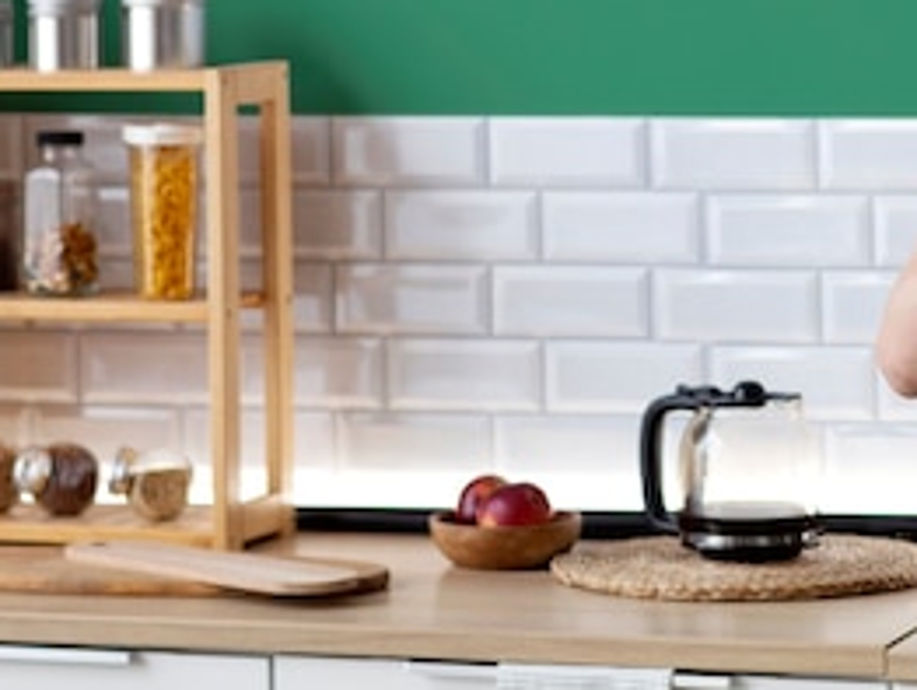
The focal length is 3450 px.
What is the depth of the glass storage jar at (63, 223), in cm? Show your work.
Edge pixels: (59, 130), (59, 296)
Actual span ≈ 21.6 cm
Span in pixels = 296 - 130 = 166 px
Distance from the camera = focal length × actual span / span in pixels = 3450 × 21.6 / 166 = 448.9 cm
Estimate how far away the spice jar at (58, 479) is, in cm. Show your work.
Edge pixels: (17, 479), (100, 479)
Actual span ≈ 10.8 cm
Span in pixels = 100 - 17 = 83 px
Distance from the camera = focal length × actual span / span in pixels = 3450 × 10.8 / 83 = 448.9 cm
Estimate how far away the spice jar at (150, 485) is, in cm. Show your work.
Edge pixels: (107, 485), (192, 485)
Actual span ≈ 10.9 cm
Span in pixels = 192 - 107 = 85 px
Distance from the camera = focal length × actual span / span in pixels = 3450 × 10.9 / 85 = 442.4 cm
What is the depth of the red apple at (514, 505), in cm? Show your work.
Edge pixels: (476, 511), (552, 510)
Actual span ≈ 9.4 cm
Span in pixels = √((552 - 476)² + (511 - 510)²) = 76 px
Distance from the camera = focal length × actual span / span in pixels = 3450 × 9.4 / 76 = 426.7 cm
